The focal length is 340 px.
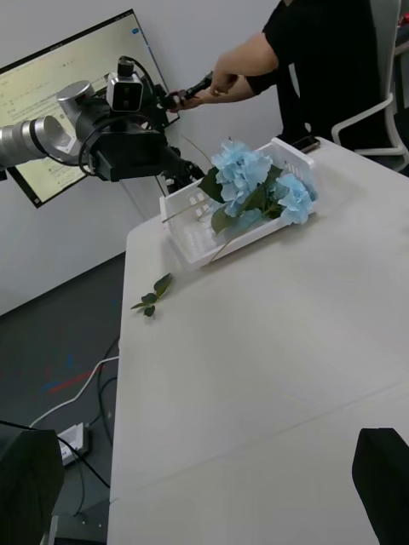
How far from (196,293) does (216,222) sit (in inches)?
8.38

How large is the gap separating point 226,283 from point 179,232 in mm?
248

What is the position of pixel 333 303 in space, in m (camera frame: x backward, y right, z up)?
(-0.566, 0.226, -0.051)

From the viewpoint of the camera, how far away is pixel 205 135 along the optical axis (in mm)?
2283

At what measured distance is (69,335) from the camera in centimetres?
220.5

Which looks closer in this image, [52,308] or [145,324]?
[145,324]

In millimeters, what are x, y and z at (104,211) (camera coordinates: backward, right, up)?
(-2416, -690, 448)

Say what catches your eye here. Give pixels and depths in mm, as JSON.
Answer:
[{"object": "blue flowers", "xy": [256, 189], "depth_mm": 795}]

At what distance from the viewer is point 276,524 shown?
371 millimetres

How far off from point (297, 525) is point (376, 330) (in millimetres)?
279

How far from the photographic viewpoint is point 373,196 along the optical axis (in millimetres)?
735

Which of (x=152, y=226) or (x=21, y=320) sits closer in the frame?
(x=152, y=226)

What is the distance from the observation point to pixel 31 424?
5.700 ft

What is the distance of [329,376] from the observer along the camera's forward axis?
0.473 metres

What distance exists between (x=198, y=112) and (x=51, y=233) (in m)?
1.337

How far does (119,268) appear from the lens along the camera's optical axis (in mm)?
2601

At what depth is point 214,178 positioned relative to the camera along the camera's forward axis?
80.8 centimetres

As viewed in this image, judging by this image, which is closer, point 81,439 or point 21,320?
point 81,439
